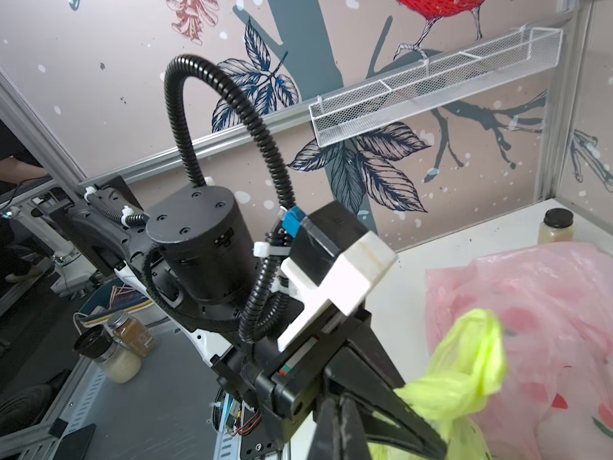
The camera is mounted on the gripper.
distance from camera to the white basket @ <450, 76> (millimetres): 546
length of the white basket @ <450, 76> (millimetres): 451
